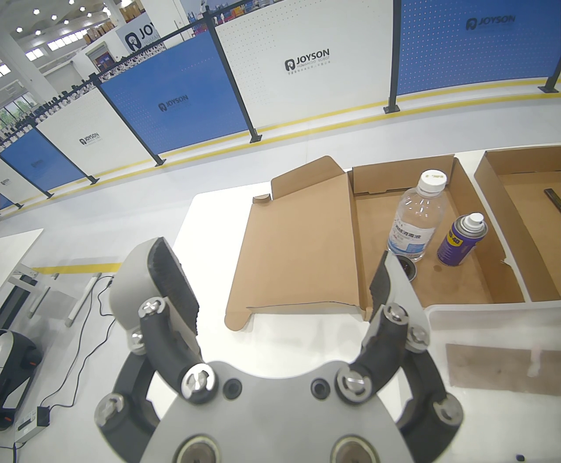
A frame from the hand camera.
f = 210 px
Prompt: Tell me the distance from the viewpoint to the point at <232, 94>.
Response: around 215 cm

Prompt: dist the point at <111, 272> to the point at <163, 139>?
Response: around 183 cm

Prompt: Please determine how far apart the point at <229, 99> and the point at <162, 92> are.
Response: around 74 cm

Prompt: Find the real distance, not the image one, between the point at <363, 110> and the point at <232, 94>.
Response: around 140 cm

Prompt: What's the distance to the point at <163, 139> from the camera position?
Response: around 268 cm

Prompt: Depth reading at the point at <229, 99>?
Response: around 219 cm

